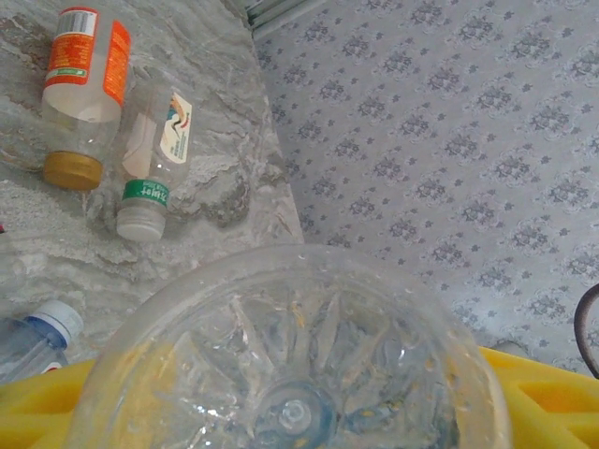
How far does point column 59, row 93 lie from the point of view of this shot? [mm] Roughly is fine. Tell me briefly. Point column 59, row 93 is at a depth of 284 mm.
Point column 539, row 228 vs point column 163, row 130: is the first one nearer the camera? No
Estimate the camera's range to point column 256, row 244. [mm] Roughly is fine. Answer in a sentence. In this image, the depth of point column 256, row 244 is roughly 542 mm.
How far would I have to move to get from point column 59, row 93 to point column 249, row 360 in a straight line? [mm] Roughly is fine. Answer in a sentence. Point column 249, row 360 lies at a distance from point column 59, row 93 of about 304 mm.
depth of point column 153, row 266
[mm] Roughly is fine. Answer in a sentence. Point column 153, row 266 lies at roughly 375 mm from the camera.
Find which of point column 296, row 51 and point column 249, row 360 lies farther from the camera. Answer in a sentence. Between point column 296, row 51 and point column 249, row 360, the object deeper in the scene is point column 296, row 51.
Distance between point column 153, row 266 and point column 296, row 51 please
[mm] Roughly is fine. Answer in a sentence. A straight line from point column 153, row 266 to point column 296, row 51 would be 539 mm long.
How far apart are point column 256, row 244 and point column 163, row 130 in real space, point to point? [mm] Roughly is fine. Answer in a sentence. Taking depth into account, point column 256, row 244 and point column 163, row 130 are 237 mm apart.
